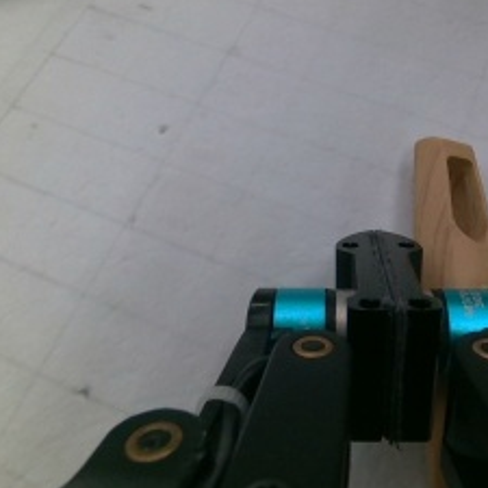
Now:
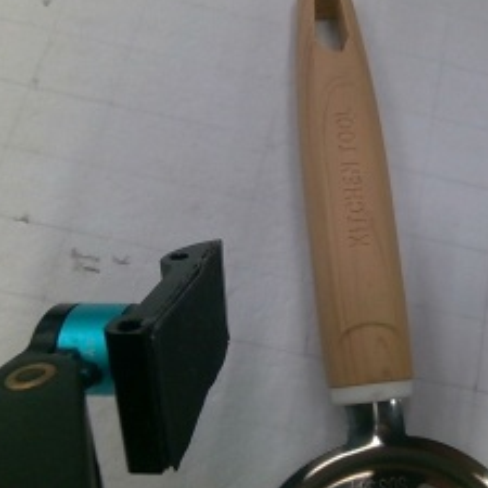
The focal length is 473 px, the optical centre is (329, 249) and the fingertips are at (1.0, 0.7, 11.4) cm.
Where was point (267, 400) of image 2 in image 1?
out of view
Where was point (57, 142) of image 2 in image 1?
[141, 297]
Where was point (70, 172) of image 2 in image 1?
[149, 340]
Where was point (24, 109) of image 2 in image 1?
[114, 252]
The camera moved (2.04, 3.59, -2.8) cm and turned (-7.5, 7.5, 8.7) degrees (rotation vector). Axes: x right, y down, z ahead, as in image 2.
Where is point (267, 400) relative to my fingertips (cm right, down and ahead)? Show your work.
Match in image 1: out of view, so can't triangulate
Depth ≈ 12.5 cm
Right of the camera = (x − centre x) × depth / focal length = (267 − 329) × 12.5 / 473 = -1.6 cm
Down from the camera = (y − centre y) × depth / focal length = (400 − 249) × 12.5 / 473 = 4.0 cm
From the fingertips = (right, down, depth) − fingertips = (-1.6, 4.0, 12.5) − (1.0, 0.7, 11.4) = (-2.6, 3.3, 1.1) cm
Between the fingers? no
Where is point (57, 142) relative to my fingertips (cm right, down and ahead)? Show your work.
Match in image 1: (141, 297)
Lens distortion: small
Without the rotation = (141, 297) rotated by (7.5, -7.5, -8.7) degrees = (73, 270)
Disparity in y = 270 − 142 = 128 px
Pixels from centre = 270 − 249 = 21 px
Depth = (focal length × move down − pixels from centre × move ahead) / disparity = (473 × 3.59 − 21 × (-2.8)) / 128 = (1698.07 − (-58.8)) / 128 = 1756.87 / 128 = 13.7 cm
Right of the camera = (x − centre x) × depth / focal length = (57 − 329) × 13.7 / 473 = -7.9 cm
Down from the camera = (y − centre y) × depth / focal length = (142 − 249) × 13.7 / 473 = -3.1 cm
From the fingertips = (right, down, depth) − fingertips = (-7.9, -3.1, 13.7) − (1.0, 0.7, 11.4) = (-8.9, -3.8, 2.3) cm
Between the fingers? no
